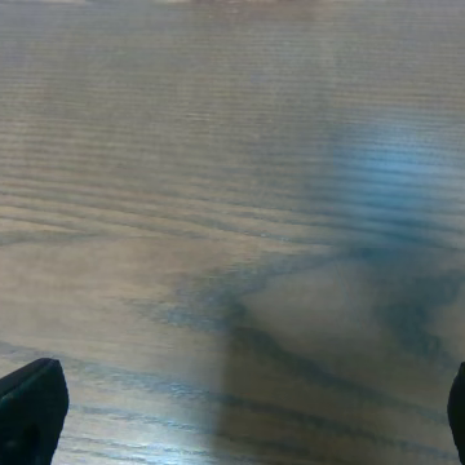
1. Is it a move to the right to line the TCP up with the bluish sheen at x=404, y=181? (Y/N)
Y
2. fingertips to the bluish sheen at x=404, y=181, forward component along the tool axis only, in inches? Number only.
5.5
